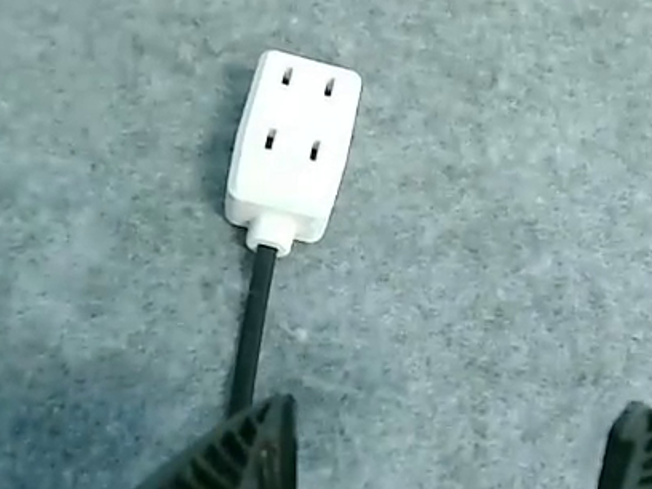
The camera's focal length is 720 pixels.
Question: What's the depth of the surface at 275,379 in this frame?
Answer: It's 7 inches away.

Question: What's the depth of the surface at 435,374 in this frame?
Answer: It's 7 inches away.

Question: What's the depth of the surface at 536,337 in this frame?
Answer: It's 8 inches away.

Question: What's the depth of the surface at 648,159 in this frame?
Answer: It's 9 inches away.

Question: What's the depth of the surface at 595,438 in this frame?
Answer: It's 7 inches away.

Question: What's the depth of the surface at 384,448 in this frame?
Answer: It's 7 inches away.

